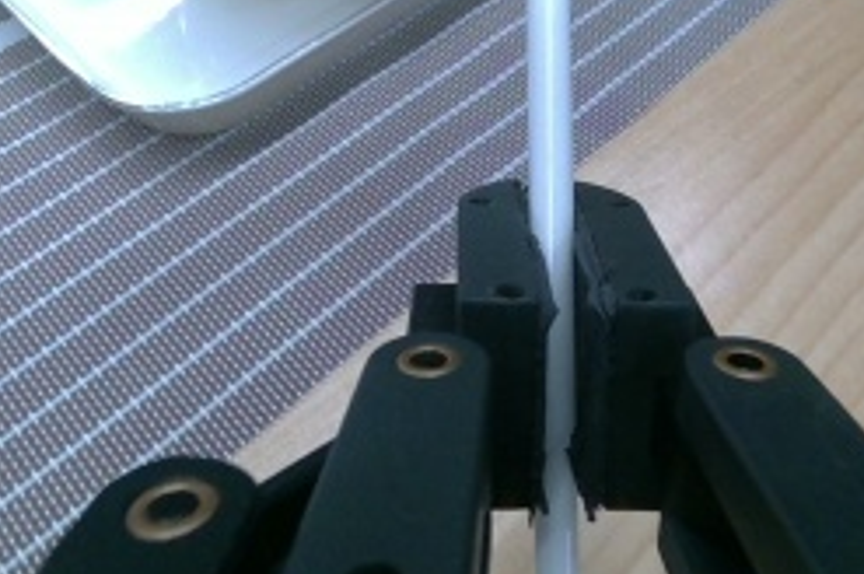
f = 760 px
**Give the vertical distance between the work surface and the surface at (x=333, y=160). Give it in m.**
Its height is 0.000 m.

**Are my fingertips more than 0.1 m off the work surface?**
nope

